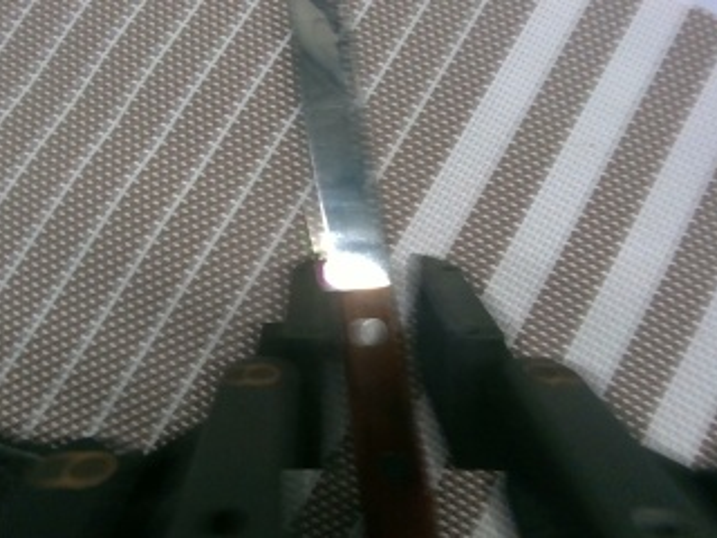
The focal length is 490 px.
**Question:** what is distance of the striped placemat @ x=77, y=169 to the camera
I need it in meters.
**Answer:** 0.114 m

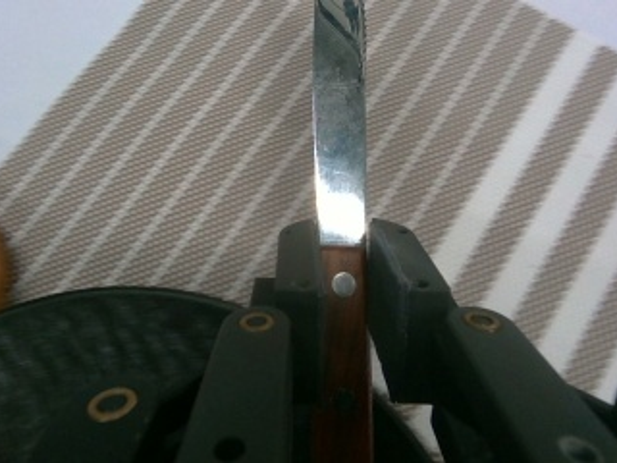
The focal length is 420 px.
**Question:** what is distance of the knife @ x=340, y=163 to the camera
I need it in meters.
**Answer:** 0.096 m

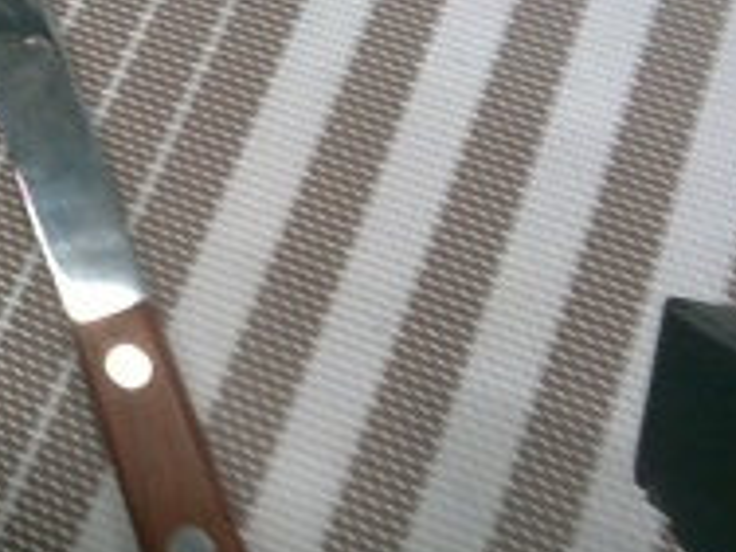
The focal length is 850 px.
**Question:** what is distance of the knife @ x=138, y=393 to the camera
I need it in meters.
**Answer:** 0.122 m

